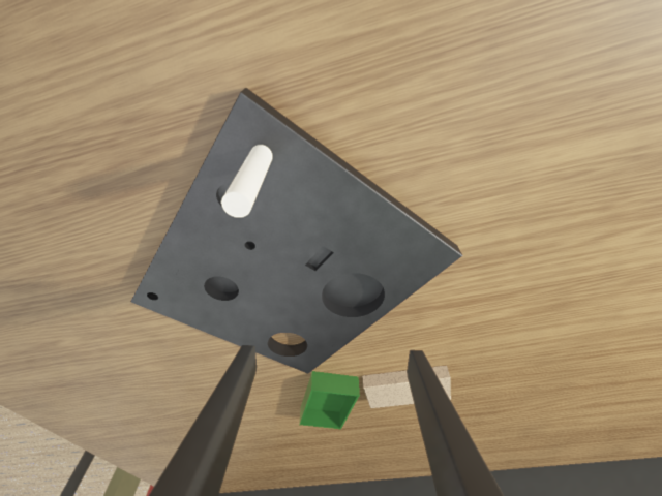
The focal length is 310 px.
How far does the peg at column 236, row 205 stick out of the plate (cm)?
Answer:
5 cm
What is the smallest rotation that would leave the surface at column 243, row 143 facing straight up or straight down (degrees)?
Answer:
0 deg
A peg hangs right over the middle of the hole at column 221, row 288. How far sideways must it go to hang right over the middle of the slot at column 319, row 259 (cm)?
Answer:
8 cm
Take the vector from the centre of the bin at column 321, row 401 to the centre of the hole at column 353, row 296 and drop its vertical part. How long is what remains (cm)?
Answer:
16 cm
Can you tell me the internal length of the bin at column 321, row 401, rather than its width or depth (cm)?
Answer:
7 cm
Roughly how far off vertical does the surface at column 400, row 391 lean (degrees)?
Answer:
90 deg
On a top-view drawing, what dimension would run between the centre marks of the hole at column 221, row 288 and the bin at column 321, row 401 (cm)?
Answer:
18 cm
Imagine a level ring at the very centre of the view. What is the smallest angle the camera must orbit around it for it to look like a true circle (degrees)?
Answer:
37 deg
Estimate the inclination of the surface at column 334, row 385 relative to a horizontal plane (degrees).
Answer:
90 deg
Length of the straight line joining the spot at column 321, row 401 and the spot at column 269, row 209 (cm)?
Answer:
25 cm
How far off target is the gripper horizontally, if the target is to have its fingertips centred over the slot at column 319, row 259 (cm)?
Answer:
2 cm
